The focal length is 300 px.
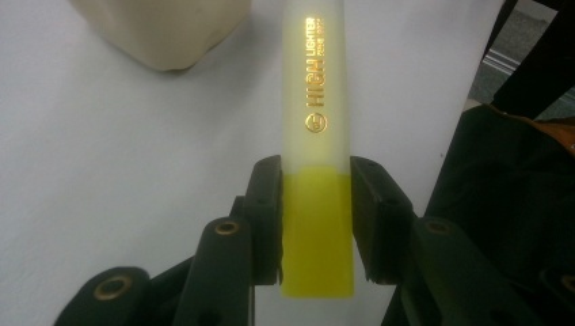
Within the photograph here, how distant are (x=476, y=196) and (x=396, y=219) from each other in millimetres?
208

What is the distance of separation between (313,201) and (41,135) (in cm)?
15.0

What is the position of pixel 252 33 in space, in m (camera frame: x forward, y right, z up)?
(0.190, -0.023, 0.084)

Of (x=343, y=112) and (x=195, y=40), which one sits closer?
(x=343, y=112)

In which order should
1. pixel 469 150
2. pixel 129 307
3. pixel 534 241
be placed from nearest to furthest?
pixel 129 307 → pixel 534 241 → pixel 469 150

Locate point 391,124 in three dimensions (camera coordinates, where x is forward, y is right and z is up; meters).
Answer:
(0.179, 0.063, 0.024)

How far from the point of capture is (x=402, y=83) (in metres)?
0.192

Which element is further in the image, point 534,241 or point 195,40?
point 534,241

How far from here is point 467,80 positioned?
0.663 feet

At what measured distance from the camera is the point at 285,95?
0.304 ft

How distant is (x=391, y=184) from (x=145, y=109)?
13.7cm

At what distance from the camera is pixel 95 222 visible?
0.137 m

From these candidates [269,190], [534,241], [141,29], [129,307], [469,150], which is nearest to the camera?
[129,307]

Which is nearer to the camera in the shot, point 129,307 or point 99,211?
point 129,307

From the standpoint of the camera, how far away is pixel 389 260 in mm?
75

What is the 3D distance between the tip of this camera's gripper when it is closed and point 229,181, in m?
0.056

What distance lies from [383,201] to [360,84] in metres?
0.130

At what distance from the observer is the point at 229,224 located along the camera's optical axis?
0.070m

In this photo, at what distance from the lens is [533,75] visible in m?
0.374

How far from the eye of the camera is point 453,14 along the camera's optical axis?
0.224m

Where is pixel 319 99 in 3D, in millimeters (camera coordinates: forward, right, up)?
(90, 10, 19)

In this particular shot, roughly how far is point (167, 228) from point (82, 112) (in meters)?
0.080

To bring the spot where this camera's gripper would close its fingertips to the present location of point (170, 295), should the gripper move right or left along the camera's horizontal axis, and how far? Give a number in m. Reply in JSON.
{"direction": "left", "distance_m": 0.035}

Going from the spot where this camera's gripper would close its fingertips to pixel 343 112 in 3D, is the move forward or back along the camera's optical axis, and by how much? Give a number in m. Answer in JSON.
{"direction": "back", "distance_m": 0.022}

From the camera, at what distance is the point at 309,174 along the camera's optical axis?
8.5cm

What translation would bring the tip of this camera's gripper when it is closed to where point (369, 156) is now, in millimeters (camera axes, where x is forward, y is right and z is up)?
(55, 37, 11)

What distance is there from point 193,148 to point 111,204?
0.047 metres
